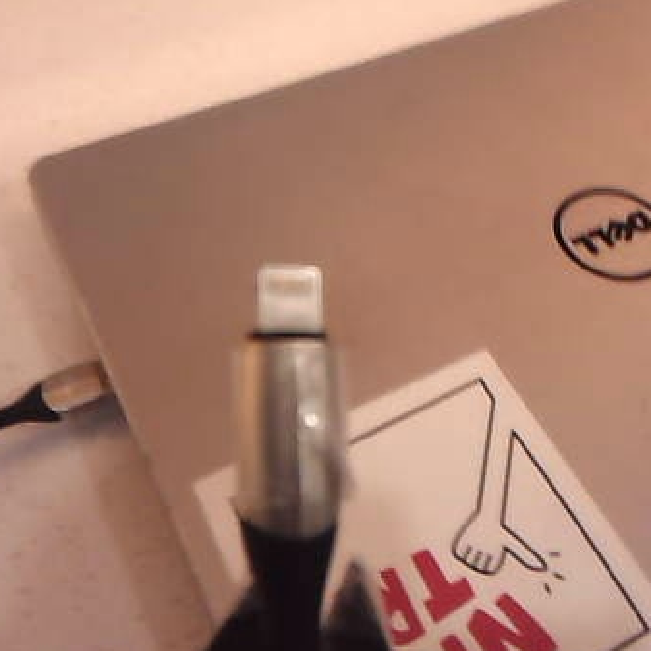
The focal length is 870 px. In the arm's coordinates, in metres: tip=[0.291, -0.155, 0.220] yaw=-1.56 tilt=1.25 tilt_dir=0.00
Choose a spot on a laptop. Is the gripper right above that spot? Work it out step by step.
Laptop: at (532, 340)
Spot straight below the gripper: (307, 597)
Gap right in the image ≈ 0.053 m
Gap up in the image ≈ 0.120 m
Image right, in the arm's axes = (cos(yaw), sin(yaw)) = (cos(-1.56), sin(-1.56)) = (0.011, -1.000)
Image up, in the arm's axes = (-sin(yaw), cos(yaw)) = (1.000, 0.011)
Move = gap right × image right + gap up × image up = 0.053 × (0.011, -1.000) + 0.120 × (1.000, 0.011) = (0.121, -0.052) m
Target = tip + move = (0.291, -0.155) + (0.121, -0.052) = (0.412, -0.207) m
Distance to move = √(0.121² + (-0.052)²) = 0.132 m
Lined up (within 0.02 m)? 0.132 ≥ 0.02, so no
